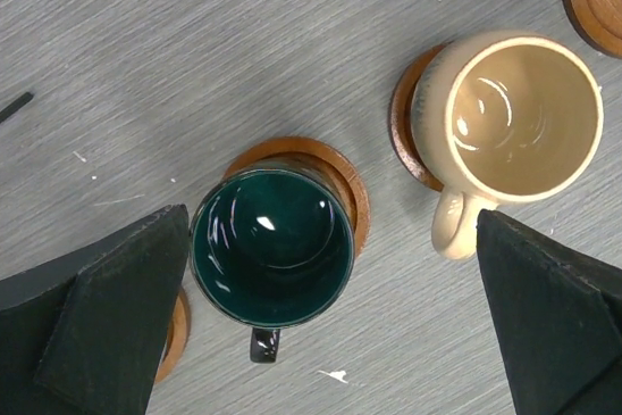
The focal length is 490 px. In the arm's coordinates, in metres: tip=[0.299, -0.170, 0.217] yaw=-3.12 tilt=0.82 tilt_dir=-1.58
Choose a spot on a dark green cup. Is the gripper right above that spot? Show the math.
Dark green cup: at (271, 246)
Spot straight below the gripper: (326, 172)
Gap right in the image ≈ -0.038 m
Gap up in the image ≈ -0.054 m
Image right, in the arm's axes = (cos(yaw), sin(yaw)) = (cos(-3.12), sin(-3.12)) = (-1.000, -0.022)
Image up, in the arm's axes = (-sin(yaw), cos(yaw)) = (0.022, -1.000)
Move = gap right · image right + gap up · image up = -0.038 · (-1.000, -0.022) + (-0.054) · (0.022, -1.000) = (0.037, 0.055) m
Goal = tip + move = (0.299, -0.170) + (0.037, 0.055) = (0.336, -0.115) m
Distance to move = √(0.037² + 0.055²) = 0.066 m
Lined up (within 0.02 m)? 0.066 ≥ 0.02, so no
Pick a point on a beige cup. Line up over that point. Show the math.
Beige cup: at (522, 116)
Spot straight below the gripper: (326, 172)
Gap right in the image ≈ 0.133 m
Gap up in the image ≈ 0.035 m
Image right, in the arm's axes = (cos(yaw), sin(yaw)) = (cos(-3.12), sin(-3.12)) = (-1.000, -0.022)
Image up, in the arm's axes = (-sin(yaw), cos(yaw)) = (0.022, -1.000)
Move = gap right · image right + gap up · image up = 0.133 · (-1.000, -0.022) + 0.035 · (0.022, -1.000) = (-0.132, -0.038) m
Goal = tip + move = (0.299, -0.170) + (-0.132, -0.038) = (0.167, -0.208) m
Distance to move = √((-0.132)² + (-0.038)²) = 0.137 m
Already lined up (within 0.02 m)? 0.137 ≥ 0.02, so no
